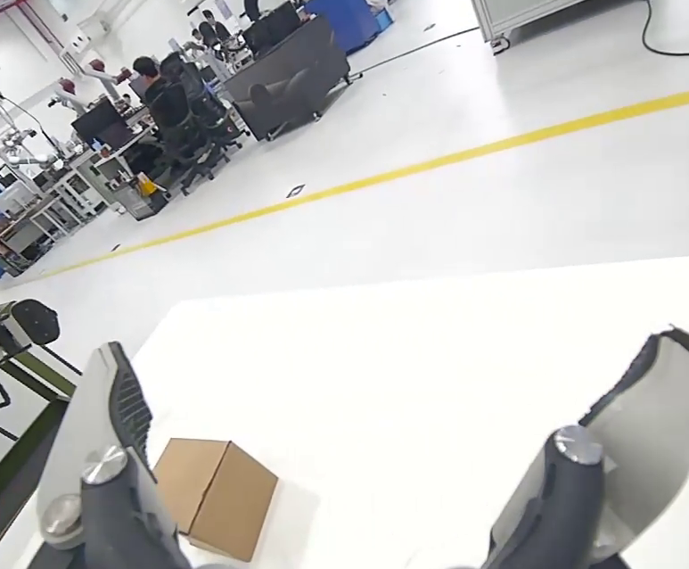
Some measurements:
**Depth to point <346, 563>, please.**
0.327 m

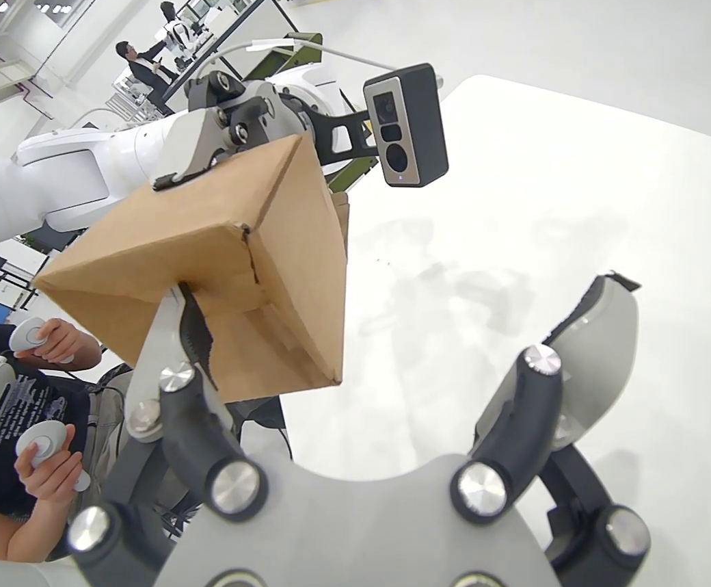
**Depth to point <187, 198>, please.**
0.119 m

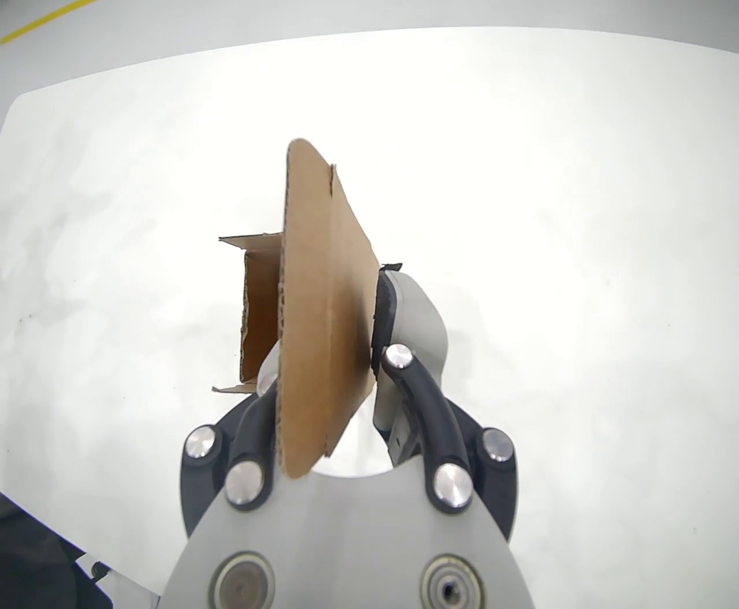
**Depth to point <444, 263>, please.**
0.227 m

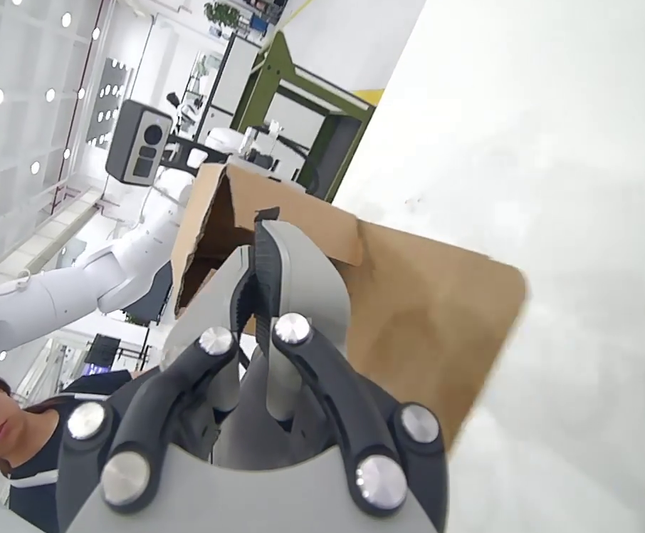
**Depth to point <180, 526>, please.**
0.051 m

